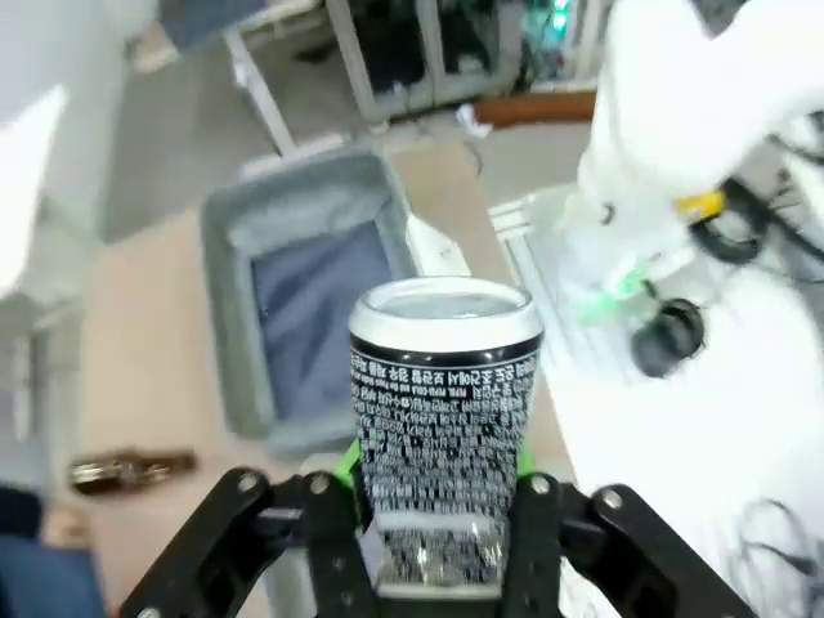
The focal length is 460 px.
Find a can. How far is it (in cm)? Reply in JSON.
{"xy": [444, 346], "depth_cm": 9.0}
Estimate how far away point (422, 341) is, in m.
0.09
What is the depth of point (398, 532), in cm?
10.6
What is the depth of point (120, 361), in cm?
48.3
